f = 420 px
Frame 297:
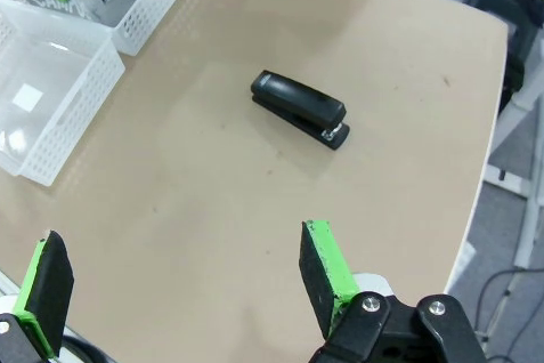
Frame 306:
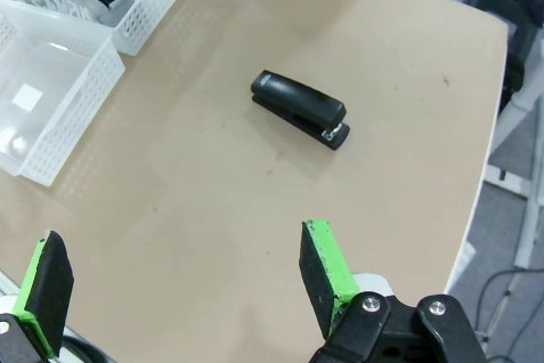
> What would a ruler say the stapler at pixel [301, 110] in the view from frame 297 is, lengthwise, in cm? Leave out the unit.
11.9
